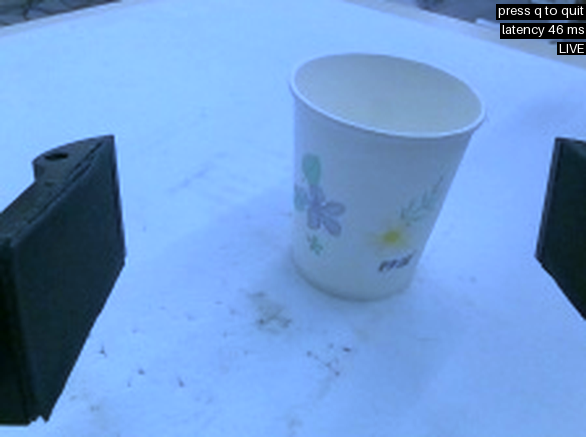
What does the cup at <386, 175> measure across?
2 inches
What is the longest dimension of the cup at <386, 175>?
4 inches
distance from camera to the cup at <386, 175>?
7 inches
